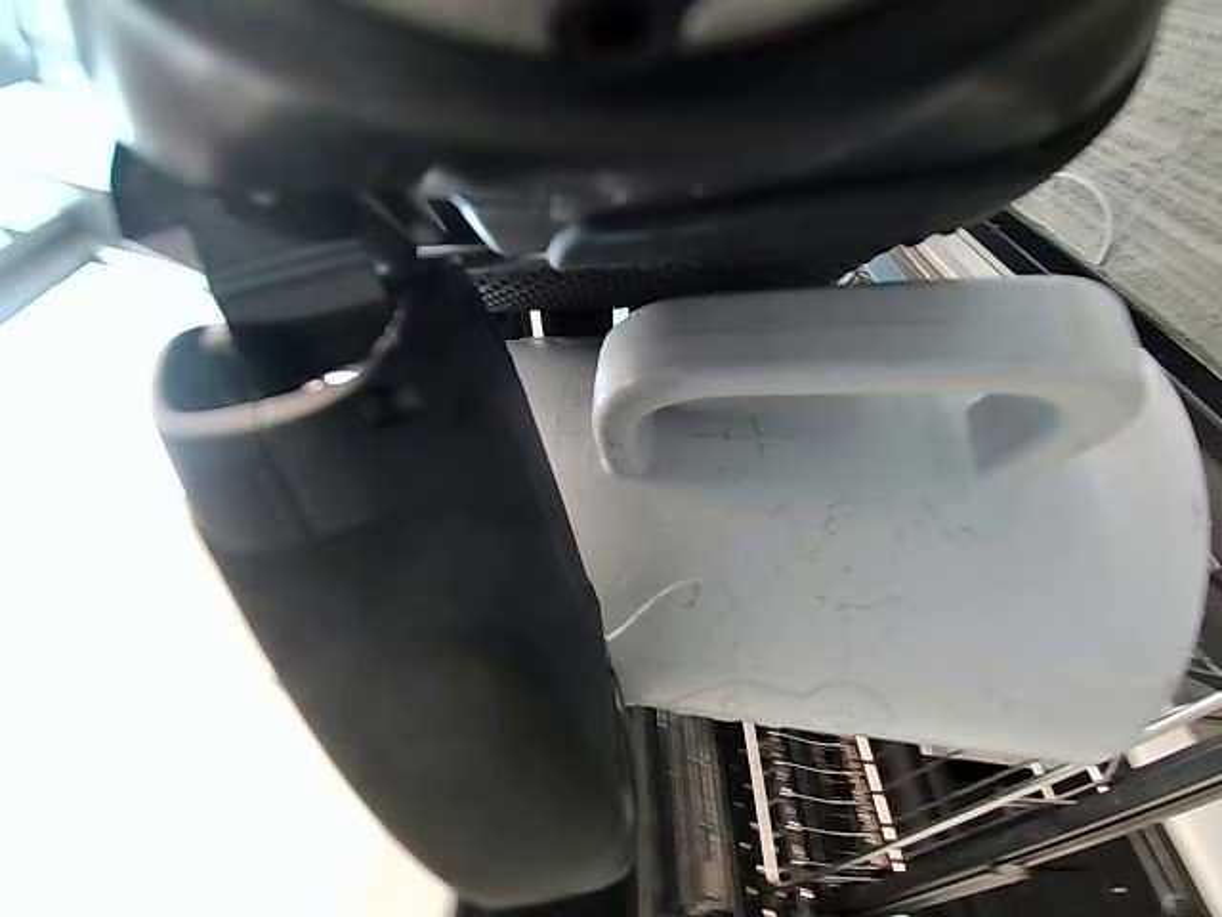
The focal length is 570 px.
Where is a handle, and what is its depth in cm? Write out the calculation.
Position in the image: (1037, 344)
Endpoints: (596, 376), (1140, 376)
Apparent size = 1140 - 596 = 544 px
Physical size: about 5.8 cm
Distance from the camera = focal length * physical size / apparent size = 570 * 5.8 / 544 = 6.1 cm
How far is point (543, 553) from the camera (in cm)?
6.1
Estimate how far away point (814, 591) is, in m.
0.08
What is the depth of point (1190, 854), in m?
0.50
